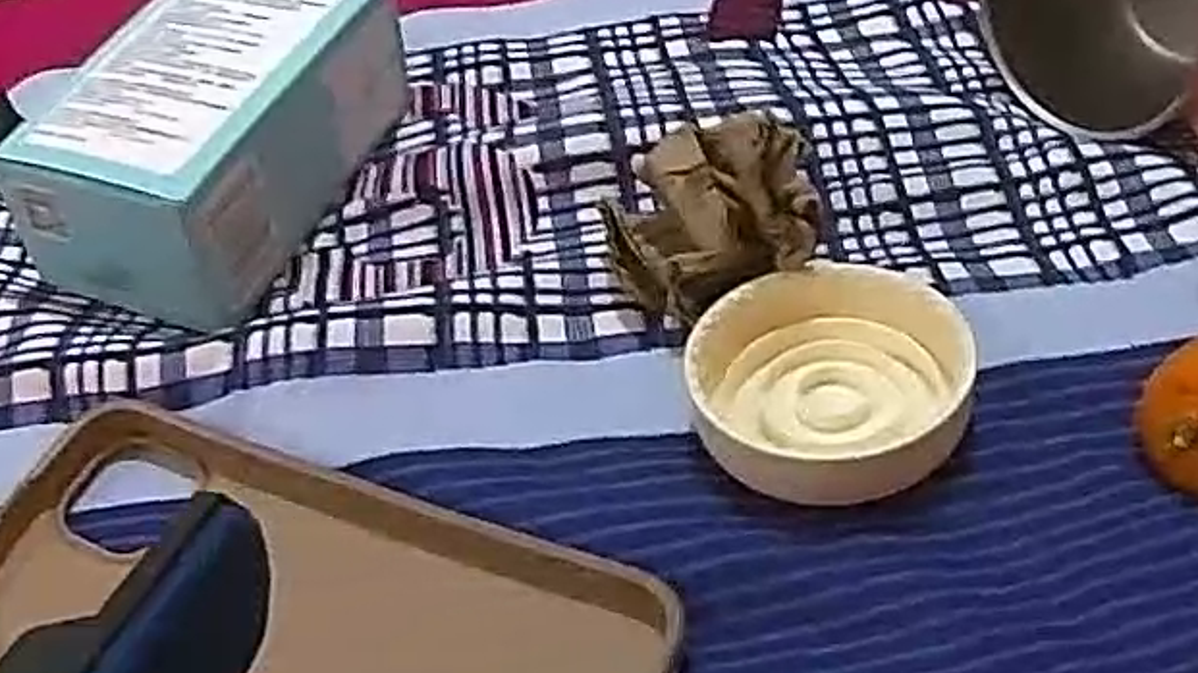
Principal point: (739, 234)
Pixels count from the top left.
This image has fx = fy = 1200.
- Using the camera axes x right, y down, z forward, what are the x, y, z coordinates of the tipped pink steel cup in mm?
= 104, -46, 323
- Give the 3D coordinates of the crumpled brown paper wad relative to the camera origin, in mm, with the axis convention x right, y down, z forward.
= -7, 9, 279
